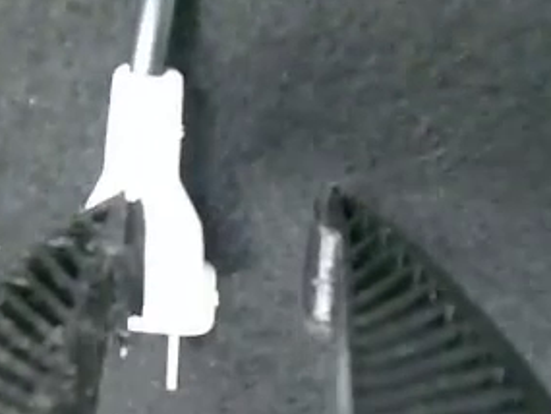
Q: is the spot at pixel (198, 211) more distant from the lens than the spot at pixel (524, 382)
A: Yes
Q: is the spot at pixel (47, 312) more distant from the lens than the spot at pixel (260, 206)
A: No
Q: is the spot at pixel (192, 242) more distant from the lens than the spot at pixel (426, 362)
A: Yes
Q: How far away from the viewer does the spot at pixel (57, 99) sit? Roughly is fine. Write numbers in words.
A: Five inches
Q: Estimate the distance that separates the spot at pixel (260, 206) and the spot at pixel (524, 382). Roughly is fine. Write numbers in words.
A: Two inches
